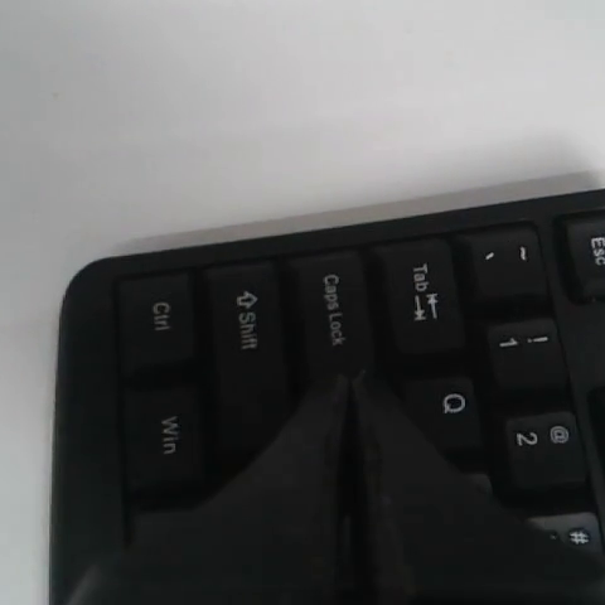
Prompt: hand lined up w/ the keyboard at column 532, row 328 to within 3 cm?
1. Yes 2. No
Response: 2

